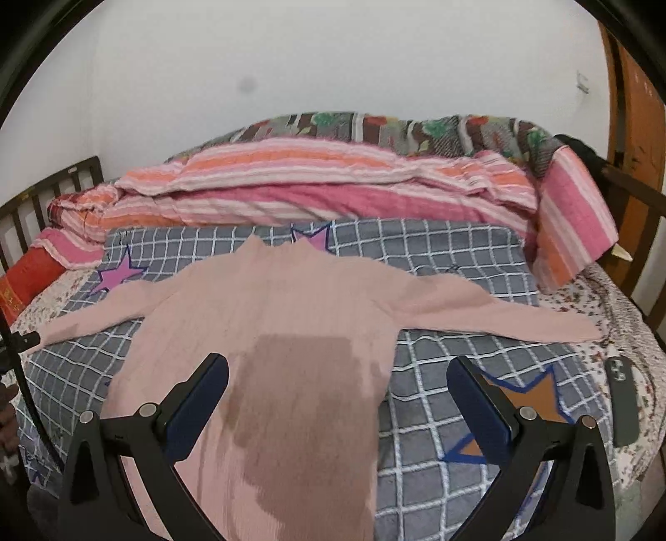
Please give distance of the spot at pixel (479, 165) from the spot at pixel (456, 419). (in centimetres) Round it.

51 cm

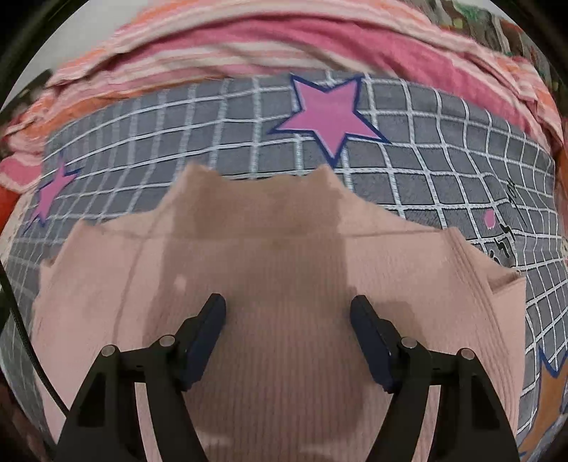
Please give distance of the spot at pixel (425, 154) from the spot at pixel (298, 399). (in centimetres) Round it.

25 cm

